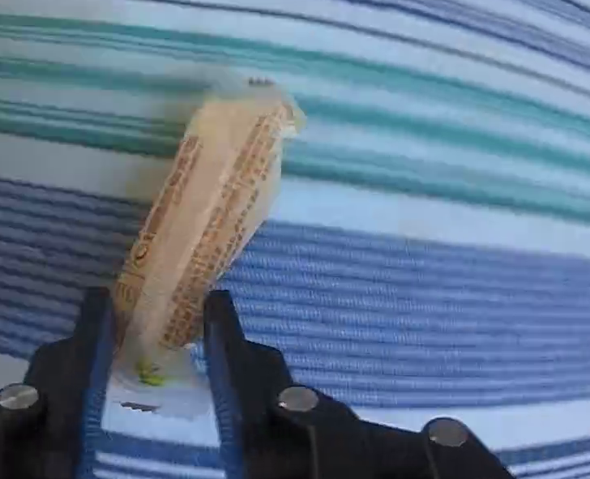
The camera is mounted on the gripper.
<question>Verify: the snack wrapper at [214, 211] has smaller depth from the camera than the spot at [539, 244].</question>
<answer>Yep</answer>
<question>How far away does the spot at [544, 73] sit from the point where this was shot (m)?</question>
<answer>Approx. 0.203 m</answer>
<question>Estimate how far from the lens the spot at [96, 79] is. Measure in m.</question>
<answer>Approx. 0.157 m</answer>
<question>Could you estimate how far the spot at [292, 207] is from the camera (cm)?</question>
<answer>Approx. 16.2 cm</answer>
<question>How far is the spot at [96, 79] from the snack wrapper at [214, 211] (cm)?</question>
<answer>Approx. 7.0 cm</answer>
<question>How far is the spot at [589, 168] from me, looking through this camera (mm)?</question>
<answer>Approx. 197 mm</answer>
